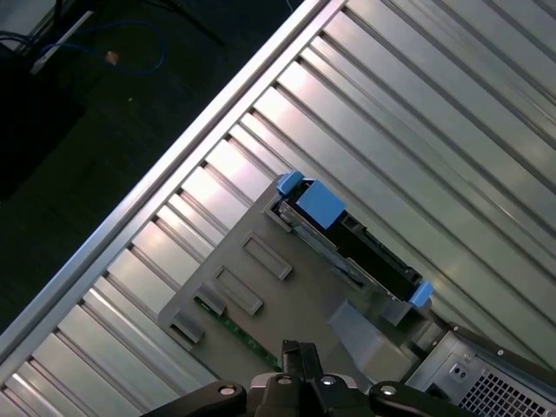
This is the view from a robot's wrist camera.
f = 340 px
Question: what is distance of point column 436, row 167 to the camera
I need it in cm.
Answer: 37.9

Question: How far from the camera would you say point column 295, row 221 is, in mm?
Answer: 278

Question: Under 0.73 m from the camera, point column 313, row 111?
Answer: Yes.

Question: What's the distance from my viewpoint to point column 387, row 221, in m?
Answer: 0.375

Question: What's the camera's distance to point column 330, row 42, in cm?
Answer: 38.5

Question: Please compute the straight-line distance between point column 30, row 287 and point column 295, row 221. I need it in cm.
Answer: 128.8

